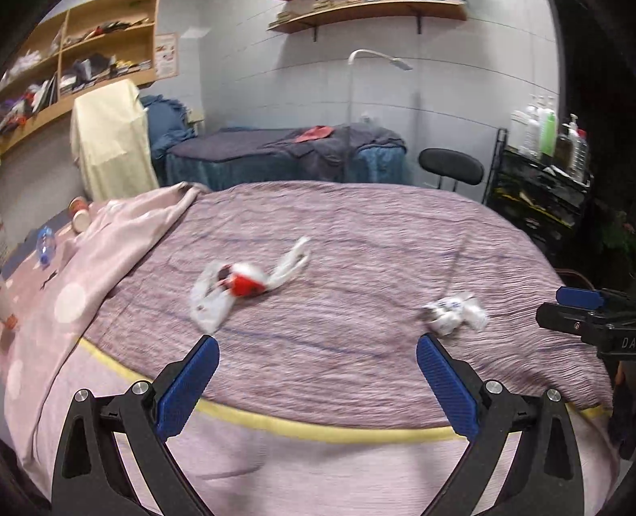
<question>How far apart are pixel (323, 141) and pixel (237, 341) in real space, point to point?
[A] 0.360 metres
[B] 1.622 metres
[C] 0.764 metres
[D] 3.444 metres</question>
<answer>C</answer>
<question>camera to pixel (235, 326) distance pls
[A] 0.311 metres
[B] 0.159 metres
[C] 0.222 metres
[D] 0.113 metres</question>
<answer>C</answer>
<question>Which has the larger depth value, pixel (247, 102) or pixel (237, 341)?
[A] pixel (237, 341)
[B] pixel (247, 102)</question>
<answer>B</answer>
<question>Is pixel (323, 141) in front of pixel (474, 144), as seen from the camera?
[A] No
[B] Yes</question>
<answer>B</answer>
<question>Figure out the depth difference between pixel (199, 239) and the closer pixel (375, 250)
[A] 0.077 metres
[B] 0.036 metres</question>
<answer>A</answer>
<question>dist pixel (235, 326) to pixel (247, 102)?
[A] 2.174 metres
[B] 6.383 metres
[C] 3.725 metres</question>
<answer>A</answer>
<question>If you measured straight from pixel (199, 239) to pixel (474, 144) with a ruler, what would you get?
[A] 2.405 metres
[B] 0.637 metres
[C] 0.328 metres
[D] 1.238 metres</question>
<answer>D</answer>
